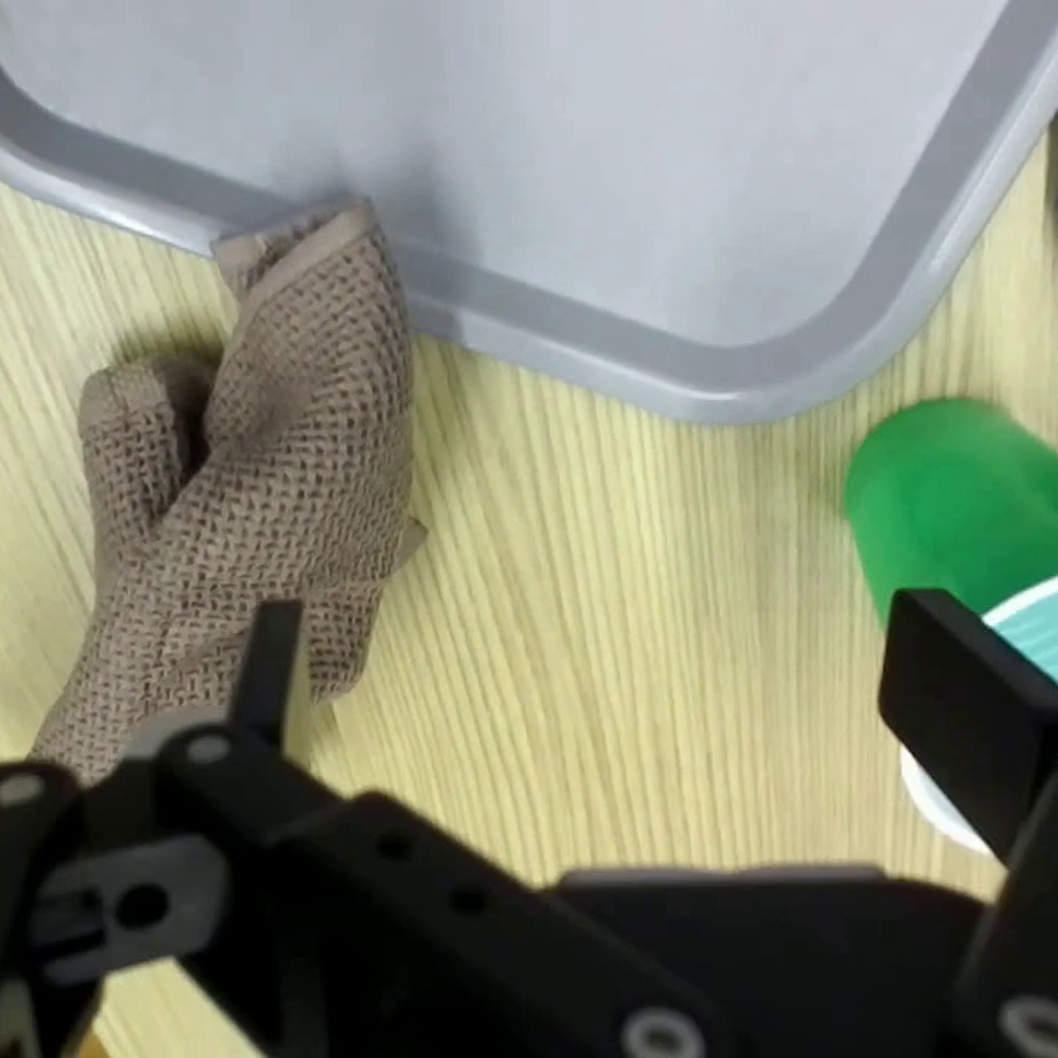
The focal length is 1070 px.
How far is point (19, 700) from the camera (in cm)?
42.7
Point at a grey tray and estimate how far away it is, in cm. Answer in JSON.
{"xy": [692, 391], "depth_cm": 32.2}
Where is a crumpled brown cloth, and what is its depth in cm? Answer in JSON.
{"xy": [269, 487], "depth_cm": 28.2}
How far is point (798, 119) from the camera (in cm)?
29.5
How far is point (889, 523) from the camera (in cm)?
30.8
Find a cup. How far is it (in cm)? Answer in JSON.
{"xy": [980, 494], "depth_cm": 28.2}
